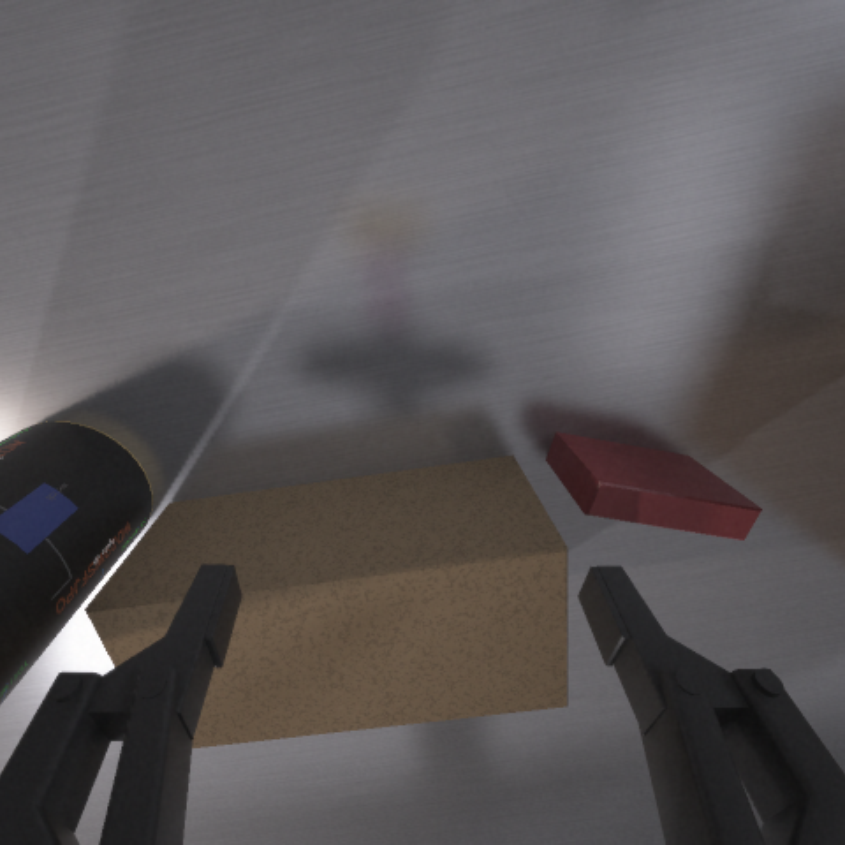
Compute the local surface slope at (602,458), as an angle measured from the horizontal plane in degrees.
Around 90°.
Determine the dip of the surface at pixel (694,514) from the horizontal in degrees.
Around 0°.
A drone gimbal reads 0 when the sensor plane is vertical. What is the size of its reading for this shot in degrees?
Around 67°.
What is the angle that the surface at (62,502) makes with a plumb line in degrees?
Around 0°.
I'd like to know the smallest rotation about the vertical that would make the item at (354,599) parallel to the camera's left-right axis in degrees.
Around 7°.
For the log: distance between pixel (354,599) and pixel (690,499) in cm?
Around 12 centimetres.
